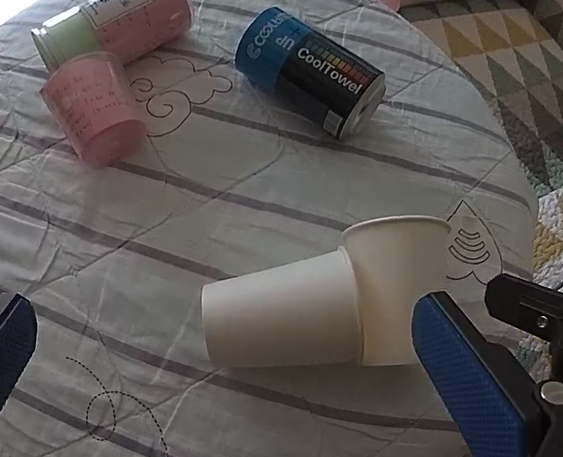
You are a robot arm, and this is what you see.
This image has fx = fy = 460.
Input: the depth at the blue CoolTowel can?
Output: About 328mm
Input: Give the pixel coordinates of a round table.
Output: <53, 211>
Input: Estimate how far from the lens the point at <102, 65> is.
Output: About 311mm
